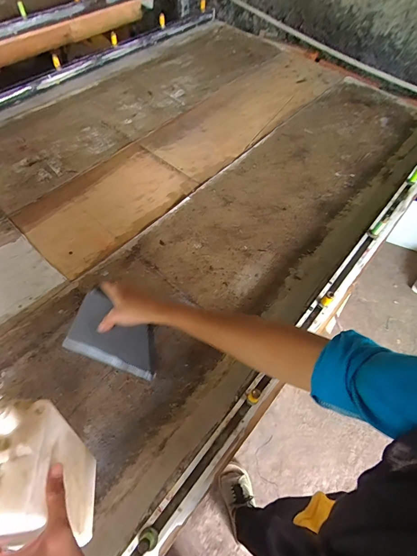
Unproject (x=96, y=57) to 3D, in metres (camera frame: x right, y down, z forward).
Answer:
(-0.335, -0.656, 0.926)

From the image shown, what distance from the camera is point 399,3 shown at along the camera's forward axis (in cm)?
161.8

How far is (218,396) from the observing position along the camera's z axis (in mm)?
489

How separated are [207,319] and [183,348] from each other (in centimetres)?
15.7

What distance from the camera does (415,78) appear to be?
186.8 centimetres

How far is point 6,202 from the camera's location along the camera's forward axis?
2.158 feet

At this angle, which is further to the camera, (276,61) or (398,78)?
(398,78)

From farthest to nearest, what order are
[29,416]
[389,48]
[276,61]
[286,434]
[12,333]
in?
[389,48] → [286,434] → [276,61] → [12,333] → [29,416]

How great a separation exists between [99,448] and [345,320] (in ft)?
4.29

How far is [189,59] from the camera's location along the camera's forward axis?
100.8 cm

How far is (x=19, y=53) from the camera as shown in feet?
3.58

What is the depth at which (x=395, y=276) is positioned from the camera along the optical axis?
1.72 m

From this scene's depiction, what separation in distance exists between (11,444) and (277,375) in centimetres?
27.4

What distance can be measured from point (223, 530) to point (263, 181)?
1.10m

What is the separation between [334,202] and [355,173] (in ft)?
0.44

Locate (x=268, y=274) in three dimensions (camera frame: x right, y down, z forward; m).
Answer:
(0.118, -0.007, 0.607)

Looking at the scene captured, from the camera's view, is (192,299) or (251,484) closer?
(192,299)

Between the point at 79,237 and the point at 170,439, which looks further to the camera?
the point at 79,237

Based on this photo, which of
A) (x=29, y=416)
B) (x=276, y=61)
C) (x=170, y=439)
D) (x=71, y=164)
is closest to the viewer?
(x=29, y=416)

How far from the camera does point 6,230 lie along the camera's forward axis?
62.3cm

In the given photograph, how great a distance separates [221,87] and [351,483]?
142.2 cm

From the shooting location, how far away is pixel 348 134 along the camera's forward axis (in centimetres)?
84.9

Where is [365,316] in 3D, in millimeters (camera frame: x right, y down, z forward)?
(765, 186, 1514)
